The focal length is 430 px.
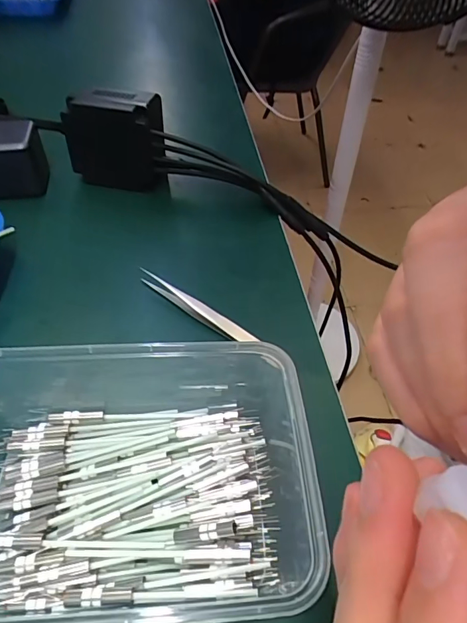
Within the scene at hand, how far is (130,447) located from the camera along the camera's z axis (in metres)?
0.227

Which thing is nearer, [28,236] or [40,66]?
[28,236]

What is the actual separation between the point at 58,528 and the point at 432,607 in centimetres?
18.5

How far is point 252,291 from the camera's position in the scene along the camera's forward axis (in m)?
0.342

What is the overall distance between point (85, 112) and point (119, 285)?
0.154 m

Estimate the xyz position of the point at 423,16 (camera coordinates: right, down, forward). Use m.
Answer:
(0.227, -0.351, 0.512)

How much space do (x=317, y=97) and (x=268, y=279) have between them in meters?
1.783

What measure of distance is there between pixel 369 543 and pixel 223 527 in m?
0.127

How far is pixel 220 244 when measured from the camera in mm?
368

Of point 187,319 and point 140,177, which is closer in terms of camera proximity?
point 187,319

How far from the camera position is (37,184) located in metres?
0.396

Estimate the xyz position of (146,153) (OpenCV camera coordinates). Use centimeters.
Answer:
(-7.8, -14.2, 38.8)

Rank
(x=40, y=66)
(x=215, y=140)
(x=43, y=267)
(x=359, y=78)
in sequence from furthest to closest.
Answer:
1. (x=40, y=66)
2. (x=359, y=78)
3. (x=215, y=140)
4. (x=43, y=267)

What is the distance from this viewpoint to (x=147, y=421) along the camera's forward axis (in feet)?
0.772

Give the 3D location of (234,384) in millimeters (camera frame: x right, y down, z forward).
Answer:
(1, 42, 252)

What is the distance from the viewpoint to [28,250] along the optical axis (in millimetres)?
356

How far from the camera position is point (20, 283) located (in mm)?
331

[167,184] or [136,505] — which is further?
[167,184]

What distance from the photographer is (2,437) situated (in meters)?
0.225

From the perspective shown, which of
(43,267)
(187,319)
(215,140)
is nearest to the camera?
(187,319)

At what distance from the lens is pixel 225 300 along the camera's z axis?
1.105 ft

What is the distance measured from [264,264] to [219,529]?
21.5 cm

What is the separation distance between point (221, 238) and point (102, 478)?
0.222 metres
